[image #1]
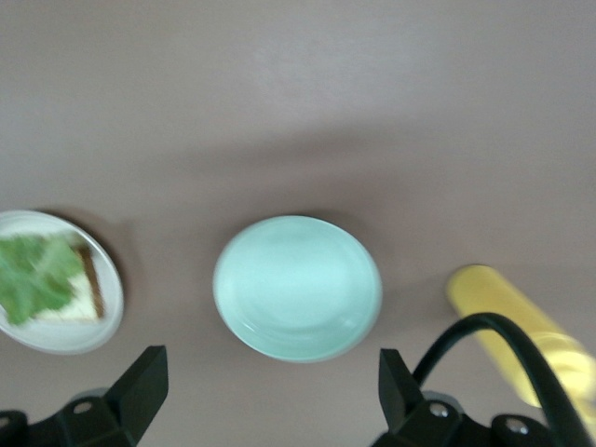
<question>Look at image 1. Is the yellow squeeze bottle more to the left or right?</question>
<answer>right</answer>
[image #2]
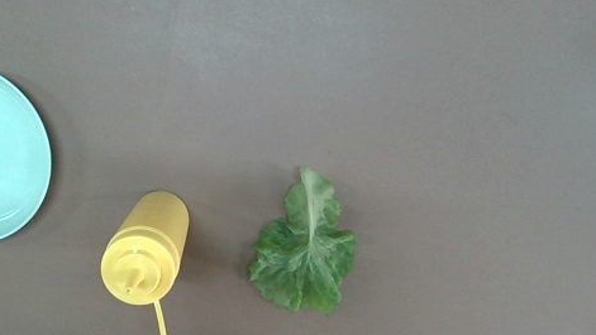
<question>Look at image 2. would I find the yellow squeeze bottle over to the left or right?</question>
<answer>left</answer>
